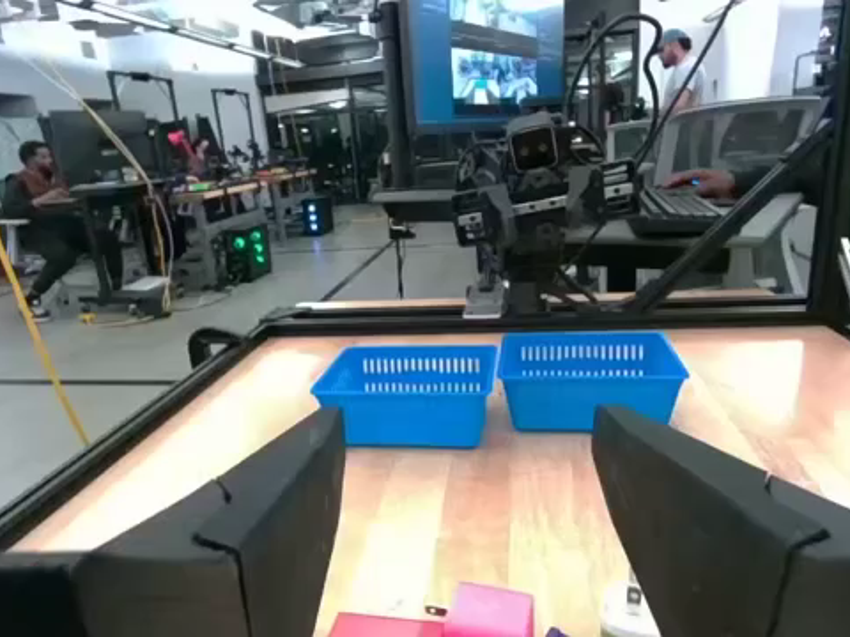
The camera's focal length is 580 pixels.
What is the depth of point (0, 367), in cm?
337.0
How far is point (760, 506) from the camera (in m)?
0.066
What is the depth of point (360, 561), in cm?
36.2
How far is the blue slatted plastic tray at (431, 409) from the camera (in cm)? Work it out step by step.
True size ~ 13.9 cm
Edge pixels: (317, 396), (486, 396)
Size in the image = 486 - 317 = 169 px
Depth = focal length * true size / size in the image = 580 * 13.9 / 169 = 47.7 cm
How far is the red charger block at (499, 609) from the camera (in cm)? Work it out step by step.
True size ~ 4.1 cm
Edge pixels: (450, 609), (532, 609)
Size in the image = 532 - 450 = 82 px
Depth = focal length * true size / size in the image = 580 * 4.1 / 82 = 29.0 cm
